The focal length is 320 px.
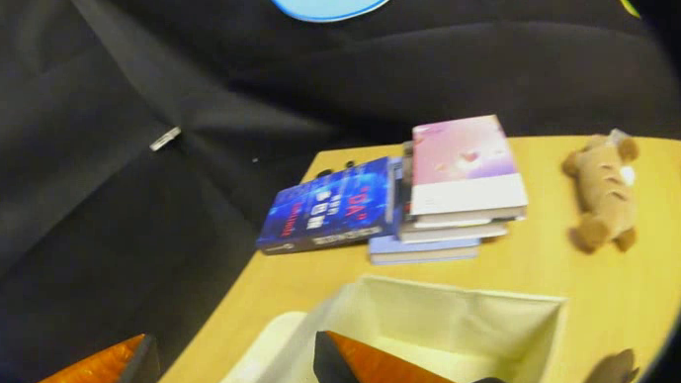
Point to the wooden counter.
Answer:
(594, 285)

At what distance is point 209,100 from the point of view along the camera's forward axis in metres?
0.853

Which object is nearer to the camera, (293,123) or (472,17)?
(472,17)

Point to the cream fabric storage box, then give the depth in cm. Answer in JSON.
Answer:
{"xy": [445, 326], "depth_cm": 28.5}

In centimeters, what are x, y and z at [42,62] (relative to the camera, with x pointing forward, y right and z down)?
(52.0, -74.0, -43.0)

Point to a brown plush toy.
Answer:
(604, 190)

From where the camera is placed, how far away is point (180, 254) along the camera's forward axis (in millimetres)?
845

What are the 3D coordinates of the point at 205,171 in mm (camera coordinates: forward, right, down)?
(959, -423, -76)

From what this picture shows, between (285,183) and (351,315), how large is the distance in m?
0.787

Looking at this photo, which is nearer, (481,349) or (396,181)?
(481,349)

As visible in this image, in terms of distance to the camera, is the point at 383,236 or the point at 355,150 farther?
the point at 355,150

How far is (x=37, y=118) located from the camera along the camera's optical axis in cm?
51.9

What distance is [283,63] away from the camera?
731 mm

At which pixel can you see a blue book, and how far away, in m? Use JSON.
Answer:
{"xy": [332, 207], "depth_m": 0.560}

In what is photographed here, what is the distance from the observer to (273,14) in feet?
2.045

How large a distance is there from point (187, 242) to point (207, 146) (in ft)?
1.141

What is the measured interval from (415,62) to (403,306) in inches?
22.32

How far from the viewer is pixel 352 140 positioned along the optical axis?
0.882 metres

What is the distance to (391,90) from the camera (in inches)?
28.14

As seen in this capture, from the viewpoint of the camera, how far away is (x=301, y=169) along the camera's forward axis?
3.260 feet

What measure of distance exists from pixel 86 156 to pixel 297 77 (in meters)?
0.598
